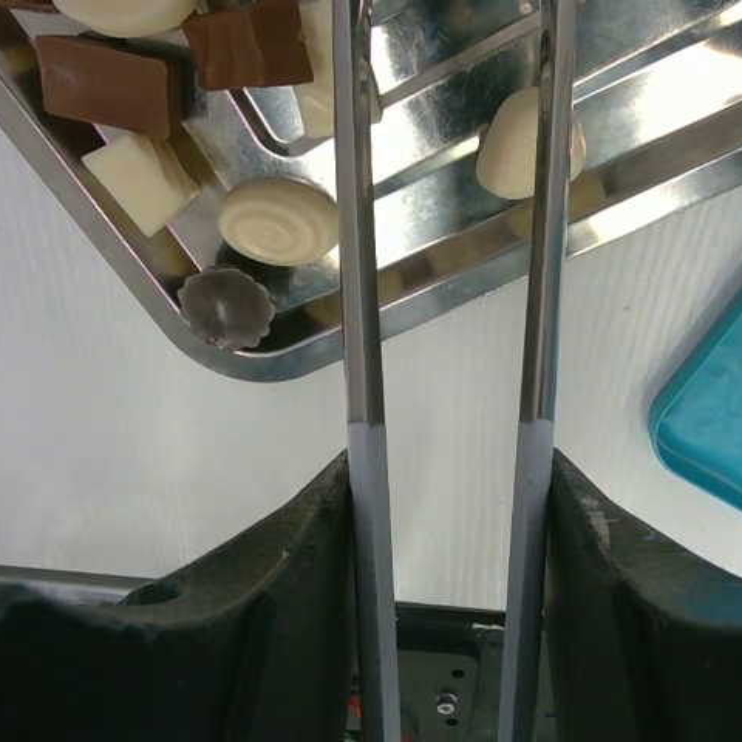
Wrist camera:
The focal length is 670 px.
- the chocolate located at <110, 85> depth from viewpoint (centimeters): 18.2
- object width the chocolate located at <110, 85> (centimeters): 2.1
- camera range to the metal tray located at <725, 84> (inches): 7.6
